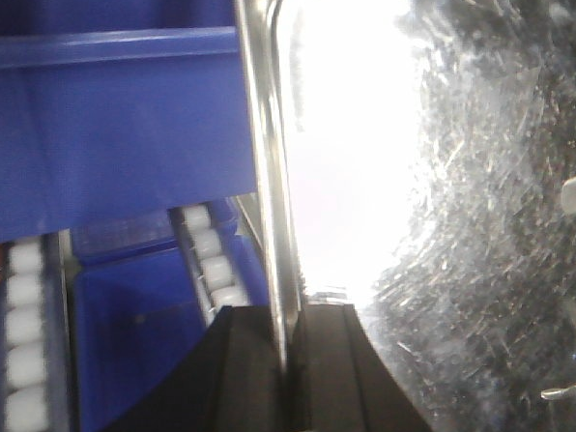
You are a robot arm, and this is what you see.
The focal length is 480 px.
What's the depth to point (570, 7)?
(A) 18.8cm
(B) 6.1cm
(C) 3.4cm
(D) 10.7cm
A
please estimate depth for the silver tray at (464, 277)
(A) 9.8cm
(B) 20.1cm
B
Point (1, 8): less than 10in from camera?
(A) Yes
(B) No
B
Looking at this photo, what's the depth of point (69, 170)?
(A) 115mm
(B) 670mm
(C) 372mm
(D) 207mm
C
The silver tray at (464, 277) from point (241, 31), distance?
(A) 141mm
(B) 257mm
A
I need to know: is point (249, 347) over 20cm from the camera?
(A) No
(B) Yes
A
